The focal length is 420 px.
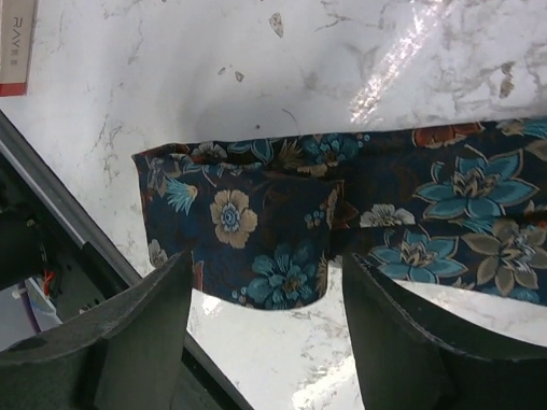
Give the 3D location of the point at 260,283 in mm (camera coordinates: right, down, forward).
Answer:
(-5, 31, 166)

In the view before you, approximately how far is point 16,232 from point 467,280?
0.34 meters

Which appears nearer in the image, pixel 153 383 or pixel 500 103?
pixel 153 383

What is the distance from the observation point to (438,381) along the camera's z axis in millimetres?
63

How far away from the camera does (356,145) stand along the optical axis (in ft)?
0.62

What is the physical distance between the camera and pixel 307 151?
0.675 ft

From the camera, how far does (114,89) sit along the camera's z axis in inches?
10.76

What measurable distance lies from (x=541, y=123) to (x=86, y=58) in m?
0.27

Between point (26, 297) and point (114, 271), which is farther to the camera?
point (26, 297)

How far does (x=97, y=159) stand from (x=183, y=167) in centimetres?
15.7

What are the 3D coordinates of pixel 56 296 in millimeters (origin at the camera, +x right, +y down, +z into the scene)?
(-203, 86, 390)

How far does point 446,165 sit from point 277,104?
0.09 meters

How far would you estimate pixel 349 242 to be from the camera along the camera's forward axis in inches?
8.07

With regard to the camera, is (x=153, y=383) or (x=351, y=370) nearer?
(x=153, y=383)

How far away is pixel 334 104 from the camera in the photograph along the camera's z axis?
0.638 feet

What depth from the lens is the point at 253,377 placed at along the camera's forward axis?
289 mm

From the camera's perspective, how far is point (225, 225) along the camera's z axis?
17.1cm

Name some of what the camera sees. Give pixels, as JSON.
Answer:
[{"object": "tie", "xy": [446, 215]}]
